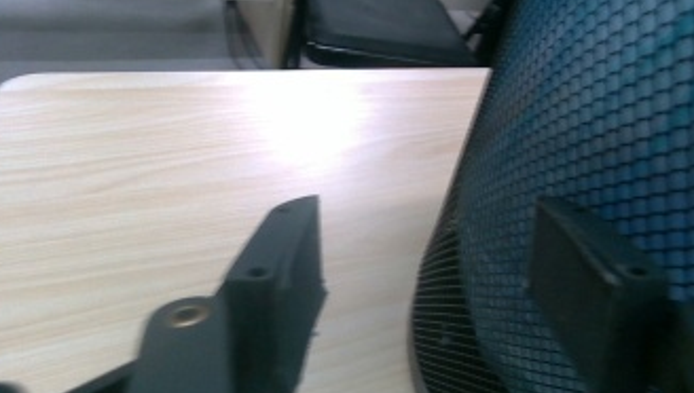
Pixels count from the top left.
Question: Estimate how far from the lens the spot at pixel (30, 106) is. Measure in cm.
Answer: 28.7

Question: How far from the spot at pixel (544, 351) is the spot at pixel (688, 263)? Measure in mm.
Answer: 53

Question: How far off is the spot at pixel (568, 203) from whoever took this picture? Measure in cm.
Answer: 9.7

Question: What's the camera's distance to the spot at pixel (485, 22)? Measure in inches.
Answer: 41.2

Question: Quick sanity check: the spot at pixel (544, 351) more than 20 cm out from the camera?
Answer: No

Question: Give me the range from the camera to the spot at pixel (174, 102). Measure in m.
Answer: 0.316

